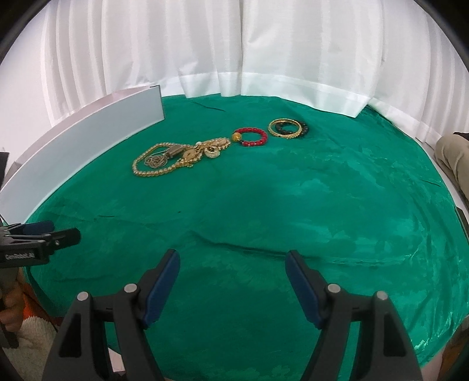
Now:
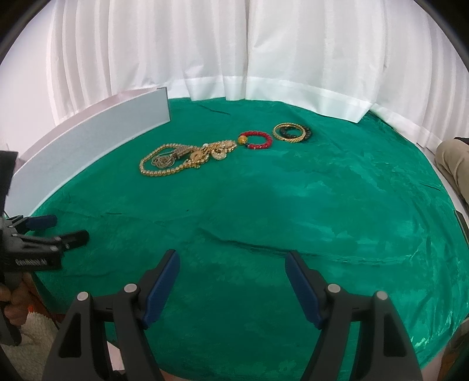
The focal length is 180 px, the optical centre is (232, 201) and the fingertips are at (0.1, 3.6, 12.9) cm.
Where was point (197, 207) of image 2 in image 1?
[188, 209]
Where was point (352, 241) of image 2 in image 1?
[349, 242]
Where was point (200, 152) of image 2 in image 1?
[193, 151]
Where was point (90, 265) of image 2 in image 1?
[83, 269]
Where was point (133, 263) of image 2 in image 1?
[124, 267]
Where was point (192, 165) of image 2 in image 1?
[185, 164]
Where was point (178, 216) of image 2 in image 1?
[169, 218]
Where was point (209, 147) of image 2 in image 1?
[202, 145]
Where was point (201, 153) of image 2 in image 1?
[194, 151]
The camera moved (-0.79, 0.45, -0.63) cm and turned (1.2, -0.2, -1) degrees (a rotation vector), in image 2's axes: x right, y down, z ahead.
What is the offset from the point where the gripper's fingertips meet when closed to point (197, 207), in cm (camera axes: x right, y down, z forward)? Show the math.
In image 1: (188, 209)
Lens distortion: small
With the camera's turn undone = (188, 209) rotated by (-1.2, 0.2, 1) degrees = (188, 212)
Disparity in x = 188 − 197 = -9 px, too small to triangulate
Depth by eye ≈ 20.2 cm
Right of the camera = (x − centre x) × depth ÷ focal length = (197 − 232) × 20.2 ÷ 180 = -3.9 cm
Down from the camera = (y − centre y) × depth ÷ focal length = (207 − 201) × 20.2 ÷ 180 = 0.7 cm
Offset = (right, down, depth) − fingertips = (-3.9, 0.7, 20.2) − (0.1, 3.6, 12.9) = (-4.0, -2.9, 7.3) cm
Between the fingers? no
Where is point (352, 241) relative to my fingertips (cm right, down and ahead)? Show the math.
In image 1: (349, 242)
Lens distortion: too large to triangulate
Depth by eye ≈ 16.1 cm
Right of the camera ≈ 13.1 cm
Down from the camera ≈ 4.4 cm
Offset = (right, down, depth) − fingertips = (13.1, 4.4, 16.1) − (0.1, 3.6, 12.9) = (13.0, 0.8, 3.2) cm
Between the fingers? no
